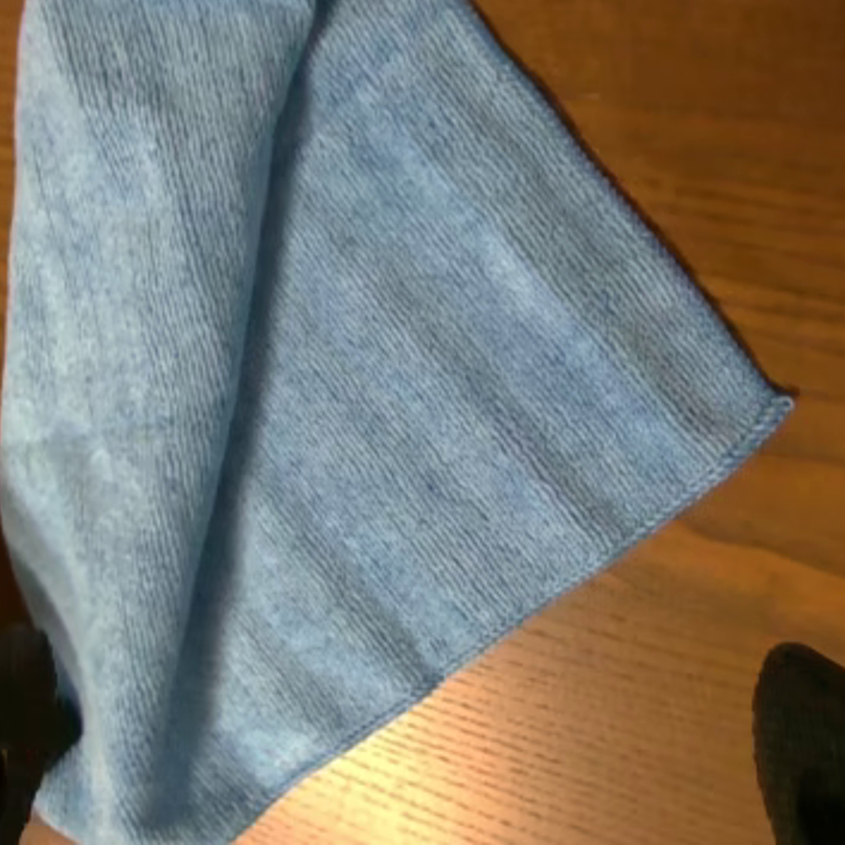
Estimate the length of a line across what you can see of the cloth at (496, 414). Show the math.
Real size ≈ 23.8 cm
Endpoints: (3, 414), (781, 414)
Size in pixels = 781 - 3 = 778 px
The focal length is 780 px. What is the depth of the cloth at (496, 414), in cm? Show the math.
Depth = focal length * real size / size in pixels = 780 * 23.8 / 778 = 23.9 cm
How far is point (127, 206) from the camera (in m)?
0.229
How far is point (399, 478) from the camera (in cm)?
23.1
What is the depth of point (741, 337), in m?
0.201
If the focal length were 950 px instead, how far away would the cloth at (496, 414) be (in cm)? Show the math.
Depth = focal length * real size / size in pixels = 950 * 23.8 / 778 = 29.1 cm
